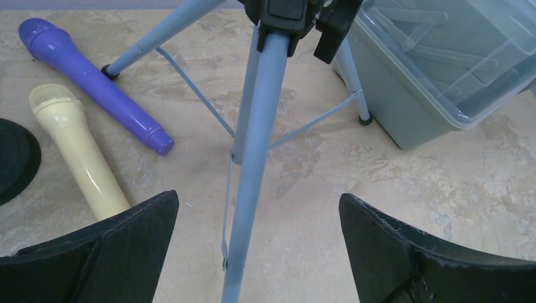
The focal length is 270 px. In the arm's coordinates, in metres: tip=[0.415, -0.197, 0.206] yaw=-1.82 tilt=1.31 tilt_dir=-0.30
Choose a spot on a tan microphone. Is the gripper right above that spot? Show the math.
Tan microphone: at (56, 106)
Spot straight below the gripper: (254, 204)
Offset right in the image ≈ -0.205 m
Offset up in the image ≈ 0.132 m
Image right, in the arm's axes = (cos(yaw), sin(yaw)) = (cos(-1.82), sin(-1.82)) = (-0.247, -0.969)
Image up, in the arm's axes = (-sin(yaw), cos(yaw)) = (0.969, -0.247)
Move = offset right * image right + offset up * image up = -0.205 * (-0.247, -0.969) + 0.132 * (0.969, -0.247) = (0.179, 0.166) m
Goal = tip + move = (0.415, -0.197) + (0.179, 0.166) = (0.594, -0.031) m
Distance to move = sqrt(0.179^2 + 0.166^2) = 0.244 m
Lined up (within 0.02 m)? 0.244 >= 0.02, so no
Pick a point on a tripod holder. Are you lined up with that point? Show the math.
Tripod holder: at (285, 19)
Spot straight below the gripper: (254, 204)
Offset right in the image ≈ 0.000 m
Offset up in the image ≈ 0.054 m
Image right, in the arm's axes = (cos(yaw), sin(yaw)) = (cos(-1.82), sin(-1.82)) = (-0.247, -0.969)
Image up, in the arm's axes = (-sin(yaw), cos(yaw)) = (0.969, -0.247)
Move = offset right * image right + offset up * image up = 0.000 * (-0.247, -0.969) + 0.054 * (0.969, -0.247) = (0.052, -0.013) m
Goal = tip + move = (0.415, -0.197) + (0.052, -0.013) = (0.467, -0.210) m
Distance to move = sqrt(0.052^2 + (-0.013)^2) = 0.054 m
Lined up (within 0.02 m)? 0.054 >= 0.02, so no
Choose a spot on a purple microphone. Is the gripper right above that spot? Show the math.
Purple microphone: at (47, 41)
Spot straight below the gripper: (254, 204)
Offset right in the image ≈ -0.239 m
Offset up in the image ≈ 0.219 m
Image right, in the arm's axes = (cos(yaw), sin(yaw)) = (cos(-1.82), sin(-1.82)) = (-0.247, -0.969)
Image up, in the arm's axes = (-sin(yaw), cos(yaw)) = (0.969, -0.247)
Move = offset right * image right + offset up * image up = -0.239 * (-0.247, -0.969) + 0.219 * (0.969, -0.247) = (0.271, 0.177) m
Goal = tip + move = (0.415, -0.197) + (0.271, 0.177) = (0.686, -0.020) m
Distance to move = sqrt(0.271^2 + 0.177^2) = 0.324 m
Lined up (within 0.02 m)? 0.324 >= 0.02, so no
